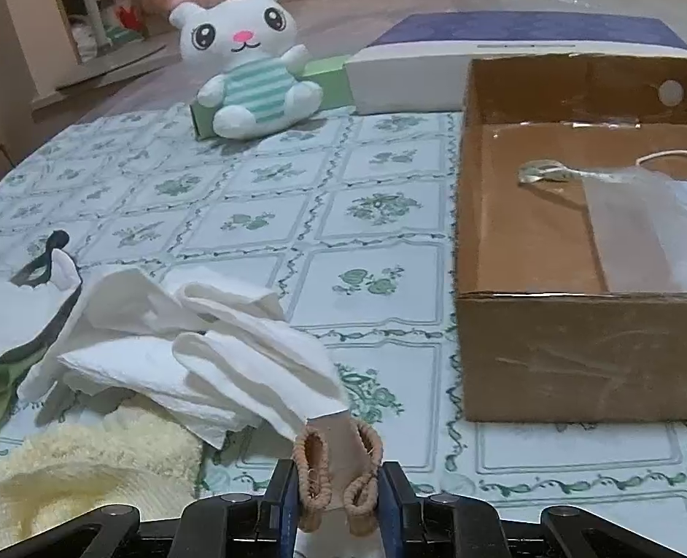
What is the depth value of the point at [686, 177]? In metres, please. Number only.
0.339
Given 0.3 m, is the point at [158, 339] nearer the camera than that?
yes
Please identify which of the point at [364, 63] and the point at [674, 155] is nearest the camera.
point at [674, 155]
